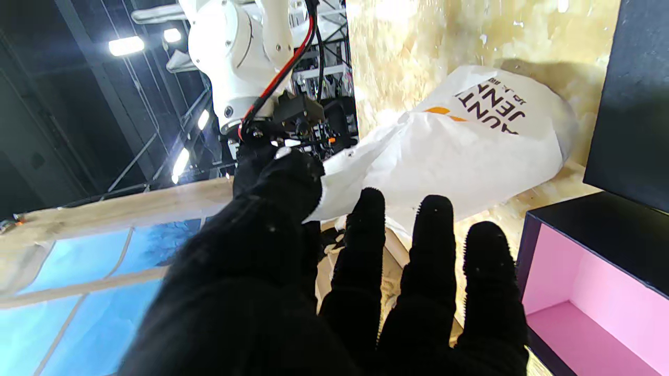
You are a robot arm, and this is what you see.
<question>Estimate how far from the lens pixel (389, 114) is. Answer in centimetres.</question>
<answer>63.2 cm</answer>
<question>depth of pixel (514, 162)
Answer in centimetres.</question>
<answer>21.5 cm</answer>
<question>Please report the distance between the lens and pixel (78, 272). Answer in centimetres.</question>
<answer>75.0 cm</answer>
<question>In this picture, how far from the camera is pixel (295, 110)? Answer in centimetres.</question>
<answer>28.2 cm</answer>
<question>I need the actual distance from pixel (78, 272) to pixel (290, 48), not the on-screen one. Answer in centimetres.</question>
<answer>84.9 cm</answer>
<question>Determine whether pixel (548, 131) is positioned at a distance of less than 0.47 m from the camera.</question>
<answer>yep</answer>
